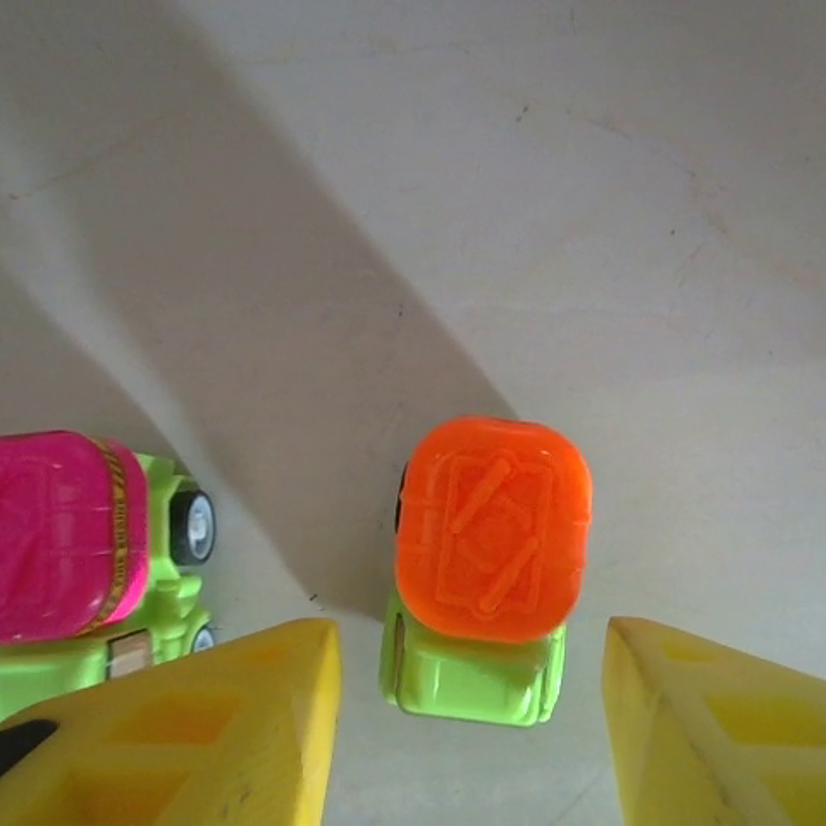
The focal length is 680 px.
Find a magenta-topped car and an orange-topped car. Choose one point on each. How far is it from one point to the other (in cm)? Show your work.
Magenta-topped car: at (43, 539), depth ~ 9.0 cm
Orange-topped car: at (489, 548), depth ~ 8.5 cm
Difference in the image plane ~ 5.9 cm
Depth difference = 9.0 - 8.5 = 0.5 cm
Straight-line distance = sqrt(difference in the image plane**2 + depth difference**2) = sqrt(5.9**2 + 0.5**2) = 5.9 cm
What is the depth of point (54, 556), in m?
0.09
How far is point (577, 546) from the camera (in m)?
0.09
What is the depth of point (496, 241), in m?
0.12
